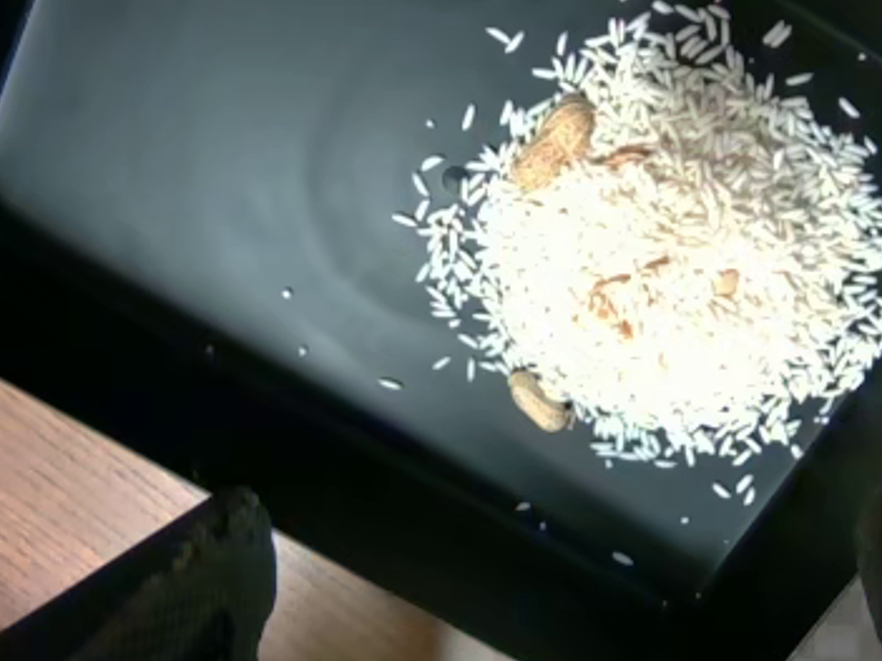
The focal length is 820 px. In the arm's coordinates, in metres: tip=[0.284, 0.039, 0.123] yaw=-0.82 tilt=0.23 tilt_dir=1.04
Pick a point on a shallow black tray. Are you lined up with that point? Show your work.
Shallow black tray: at (131, 355)
Going straight down, the gripper lands at: (587, 259)
Offset right in the image ≈ -0.130 m
Offset up in the image ≈ -0.032 m
Image right, in the arm's axes = (cos(yaw), sin(yaw)) = (cos(-0.82), sin(-0.82)) = (0.682, -0.731)
Image up, in the arm's axes = (-sin(yaw), cos(yaw)) = (0.731, 0.682)
Move = offset right × image right + offset up × image up = -0.130 × (0.682, -0.731) + (-0.032) × (0.731, 0.682) = (-0.112, 0.073) m
Goal = tip + move = (0.284, 0.039) + (-0.112, 0.073) = (0.172, 0.112) m
Distance to move = √((-0.112)² + 0.073²) = 0.134 m
Lined up (within 0.02 m)? 0.134 ≥ 0.02, so no
